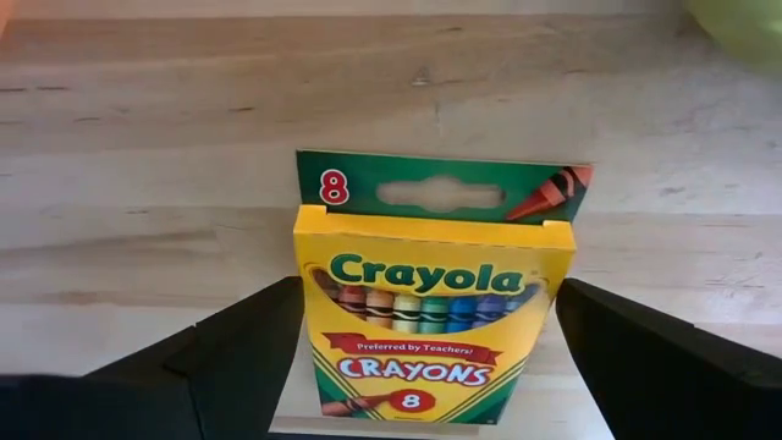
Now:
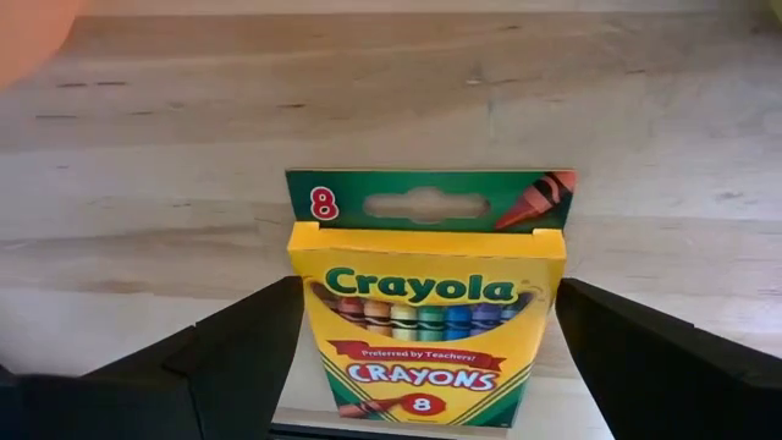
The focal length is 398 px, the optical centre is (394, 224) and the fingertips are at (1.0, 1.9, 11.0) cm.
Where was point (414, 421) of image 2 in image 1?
[400, 418]
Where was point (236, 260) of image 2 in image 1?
[196, 267]
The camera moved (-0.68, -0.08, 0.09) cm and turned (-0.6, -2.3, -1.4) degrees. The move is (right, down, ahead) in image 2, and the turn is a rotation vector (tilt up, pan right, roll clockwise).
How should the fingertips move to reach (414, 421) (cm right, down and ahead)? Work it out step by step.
In image 1: (400, 418)
Lens distortion: small
With the camera's turn undone = (400, 418) rotated by (0.6, 2.3, 1.4) degrees = (411, 413)
Shift in y = 413 - 421 = -8 px, too small to triangulate
Estimated depth ≈ 14.3 cm
Right of the camera = (x - centre x) × depth / focal length = (414 - 394) × 14.3 / 398 = 0.7 cm
Down from the camera = (y - centre y) × depth / focal length = (421 - 224) × 14.3 / 398 = 7.1 cm
Offset = (right, down, depth) - fingertips = (0.7, 7.1, 14.3) - (1.0, 1.9, 11.0) = (-0.3, 5.2, 3.3) cm
Between the fingers? no
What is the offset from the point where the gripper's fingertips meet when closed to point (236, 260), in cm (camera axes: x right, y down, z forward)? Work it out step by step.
In image 1: (196, 267)
Lens distortion: small
With the camera's turn undone = (196, 267) rotated by (0.6, 2.3, 1.4) degrees = (215, 257)
Shift in x = 215 - 236 = -21 px
Pixels from centre = 215 - 394 = -179 px
Depth = (focal length × move right - pixels from centre × move ahead) / shift = (398 × (-0.68) - (-179) × 0.09) / (-21) = (-270.64 - (-16.11)) / (-21) = -254.53 / (-21) = 12.1 cm
Right of the camera = (x - centre x) × depth / focal length = (236 - 394) × 12.1 / 398 = -4.8 cm
Down from the camera = (y - centre y) × depth / focal length = (260 - 224) × 12.1 / 398 = 1.1 cm
Offset = (right, down, depth) - fingertips = (-4.8, 1.1, 12.1) - (1.0, 1.9, 11.0) = (-5.8, -0.8, 1.1) cm
Between the fingers? no
